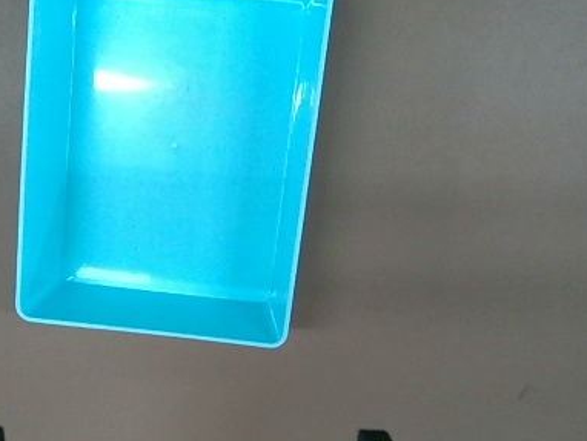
Point 563,13 sits 60.7 centimetres from the camera.
As the crow flies, point 417,175 to point 368,125 is 7.2 centimetres.
The camera sees point 417,175 at a depth of 61.7 centimetres.
The scene depth at point 189,103 is 58.0 centimetres.
Point 191,91 has a depth from the camera of 57.9 centimetres.
